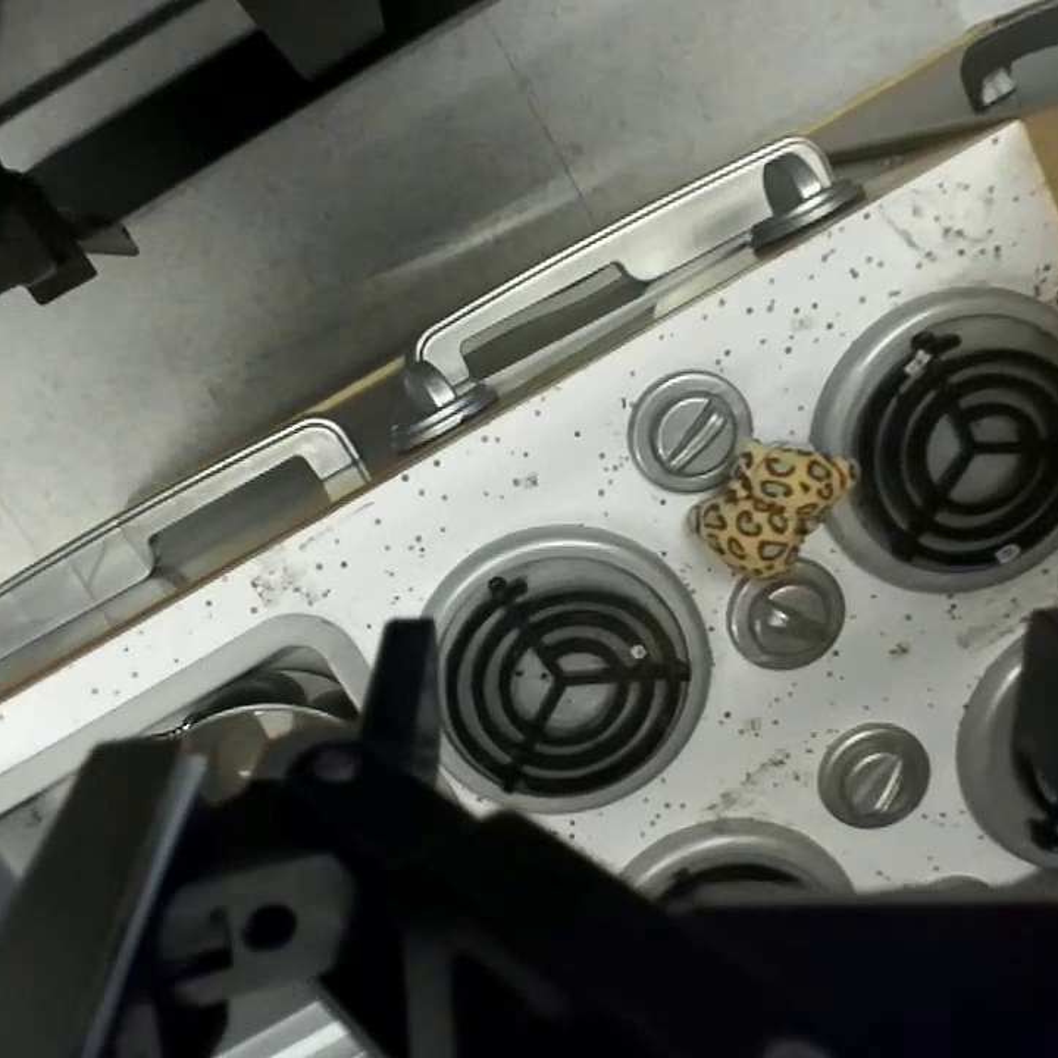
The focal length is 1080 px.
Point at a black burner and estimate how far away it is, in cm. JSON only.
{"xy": [567, 659], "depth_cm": 48.2}
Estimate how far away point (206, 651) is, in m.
0.47
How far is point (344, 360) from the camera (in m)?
1.01
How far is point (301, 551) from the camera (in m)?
0.46
